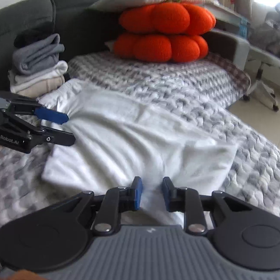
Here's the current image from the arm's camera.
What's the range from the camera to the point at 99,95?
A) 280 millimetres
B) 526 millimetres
A
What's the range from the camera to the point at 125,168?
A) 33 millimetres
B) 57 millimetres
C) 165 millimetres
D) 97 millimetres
C
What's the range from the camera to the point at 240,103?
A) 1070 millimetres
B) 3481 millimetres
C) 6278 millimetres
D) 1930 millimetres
A
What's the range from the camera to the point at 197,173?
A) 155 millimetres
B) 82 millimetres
A
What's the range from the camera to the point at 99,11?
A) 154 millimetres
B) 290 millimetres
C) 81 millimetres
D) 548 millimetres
D
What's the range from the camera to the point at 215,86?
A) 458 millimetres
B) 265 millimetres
A
